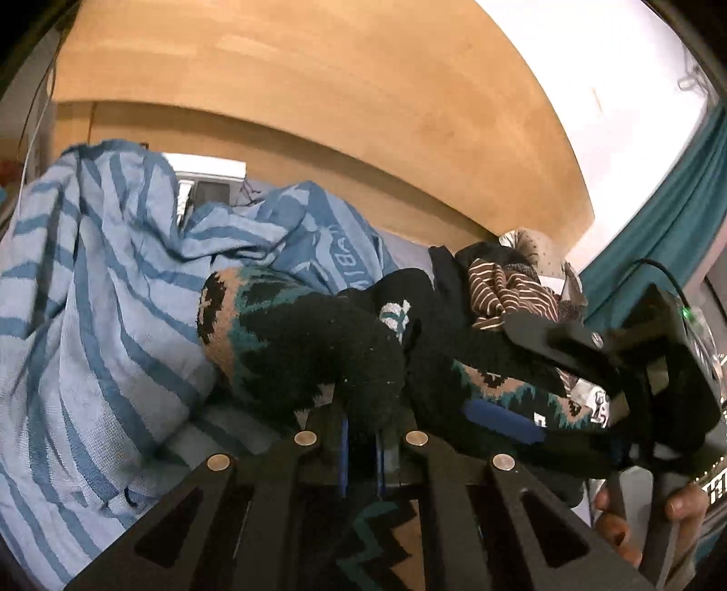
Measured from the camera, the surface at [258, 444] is 16 centimetres away.
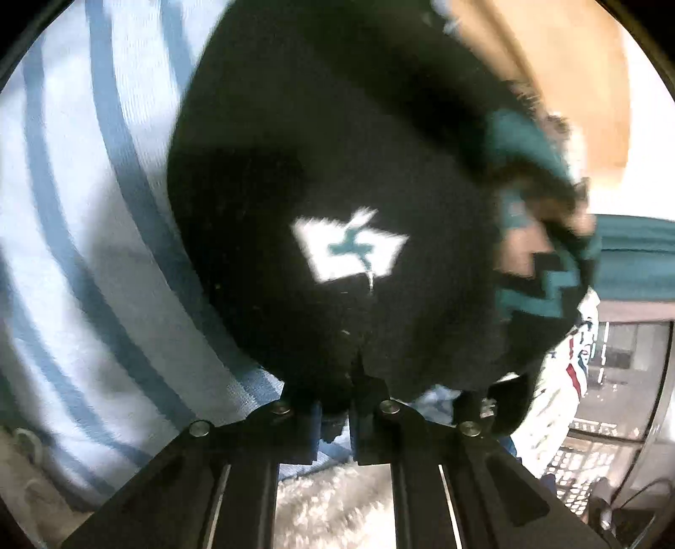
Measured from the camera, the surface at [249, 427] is 7 centimetres away.
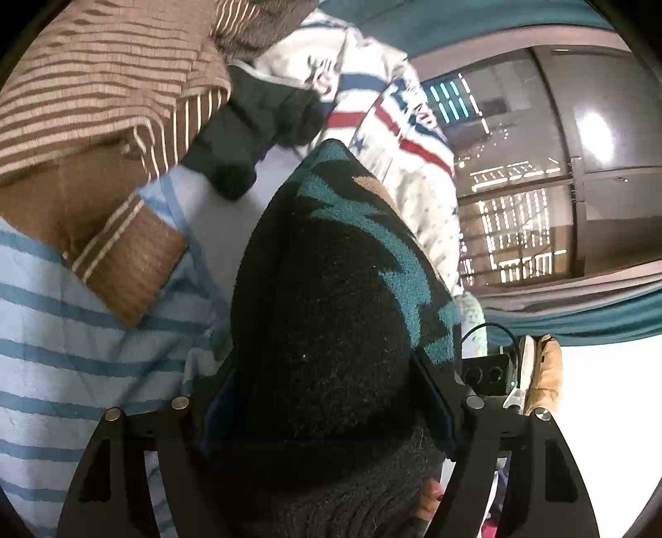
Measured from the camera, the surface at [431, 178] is 41 centimetres away.
